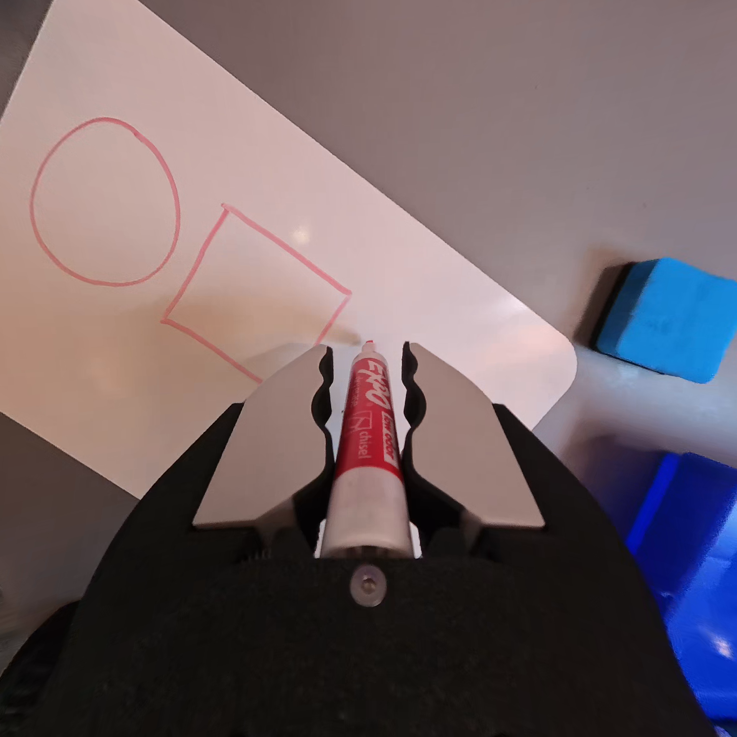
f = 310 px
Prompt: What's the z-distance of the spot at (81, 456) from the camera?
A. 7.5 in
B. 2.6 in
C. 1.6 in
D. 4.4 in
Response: A.

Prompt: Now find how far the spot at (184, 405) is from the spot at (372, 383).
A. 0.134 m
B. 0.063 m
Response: A.

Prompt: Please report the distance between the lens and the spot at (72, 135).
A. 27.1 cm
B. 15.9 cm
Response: B.

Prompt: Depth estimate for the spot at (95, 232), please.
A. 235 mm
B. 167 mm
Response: B.

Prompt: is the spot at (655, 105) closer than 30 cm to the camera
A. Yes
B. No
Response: A.

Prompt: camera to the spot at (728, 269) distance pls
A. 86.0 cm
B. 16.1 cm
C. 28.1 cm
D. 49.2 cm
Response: B.

